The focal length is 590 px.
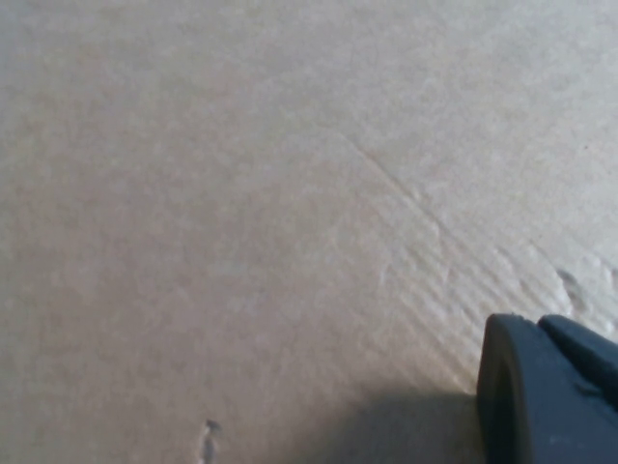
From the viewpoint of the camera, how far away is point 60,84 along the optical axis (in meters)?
0.153

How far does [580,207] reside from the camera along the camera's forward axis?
0.505 ft

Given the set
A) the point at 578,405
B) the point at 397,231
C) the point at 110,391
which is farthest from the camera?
the point at 397,231

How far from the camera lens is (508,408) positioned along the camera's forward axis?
100 millimetres

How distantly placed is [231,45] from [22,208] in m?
0.075

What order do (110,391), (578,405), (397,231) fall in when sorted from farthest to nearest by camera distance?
(397,231), (110,391), (578,405)

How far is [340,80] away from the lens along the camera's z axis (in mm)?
169

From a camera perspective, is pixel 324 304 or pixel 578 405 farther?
pixel 324 304

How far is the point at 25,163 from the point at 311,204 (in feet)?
0.220

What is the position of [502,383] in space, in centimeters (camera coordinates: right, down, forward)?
(3.3, 2.5, 10.2)

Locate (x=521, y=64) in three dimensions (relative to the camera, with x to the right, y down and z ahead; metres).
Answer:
(0.066, -0.054, 0.185)

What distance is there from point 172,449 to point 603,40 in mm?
186

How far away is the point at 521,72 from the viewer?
0.183 m

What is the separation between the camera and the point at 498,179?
0.156 m

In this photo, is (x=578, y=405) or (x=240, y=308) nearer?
(x=578, y=405)

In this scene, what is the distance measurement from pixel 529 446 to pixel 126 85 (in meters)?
0.129

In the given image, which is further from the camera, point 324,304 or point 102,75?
point 102,75

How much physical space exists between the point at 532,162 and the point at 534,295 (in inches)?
1.67

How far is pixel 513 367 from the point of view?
0.096 m

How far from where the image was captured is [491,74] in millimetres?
180

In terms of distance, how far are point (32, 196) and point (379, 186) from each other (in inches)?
3.21

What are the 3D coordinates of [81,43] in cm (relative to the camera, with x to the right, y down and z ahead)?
(-6.3, -5.3, 16.3)

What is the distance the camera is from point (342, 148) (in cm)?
15.4
